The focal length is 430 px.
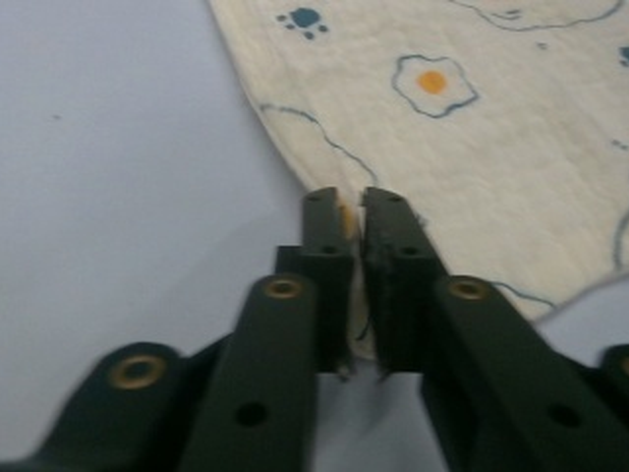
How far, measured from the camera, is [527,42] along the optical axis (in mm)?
154

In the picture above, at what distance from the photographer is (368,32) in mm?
149

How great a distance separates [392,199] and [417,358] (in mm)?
36

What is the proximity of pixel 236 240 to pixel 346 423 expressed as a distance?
0.053m

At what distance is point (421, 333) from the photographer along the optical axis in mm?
78

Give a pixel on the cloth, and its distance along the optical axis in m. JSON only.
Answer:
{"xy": [514, 126], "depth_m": 0.130}

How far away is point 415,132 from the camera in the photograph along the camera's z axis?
0.127 metres

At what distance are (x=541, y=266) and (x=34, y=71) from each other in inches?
6.42

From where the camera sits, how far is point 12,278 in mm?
107

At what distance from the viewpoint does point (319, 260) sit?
77mm

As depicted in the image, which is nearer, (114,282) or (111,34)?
(114,282)

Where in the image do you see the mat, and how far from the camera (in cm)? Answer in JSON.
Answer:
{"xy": [73, 168], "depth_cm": 12.3}

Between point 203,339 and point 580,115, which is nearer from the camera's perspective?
point 203,339

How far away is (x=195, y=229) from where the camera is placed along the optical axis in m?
0.116

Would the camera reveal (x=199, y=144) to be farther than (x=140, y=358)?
Yes

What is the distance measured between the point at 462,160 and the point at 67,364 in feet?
0.374

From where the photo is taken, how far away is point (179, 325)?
10.4 centimetres

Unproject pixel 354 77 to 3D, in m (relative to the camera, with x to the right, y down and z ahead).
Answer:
(0.013, -0.051, 0.138)

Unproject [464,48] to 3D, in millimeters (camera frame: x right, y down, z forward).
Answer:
(53, -67, 150)
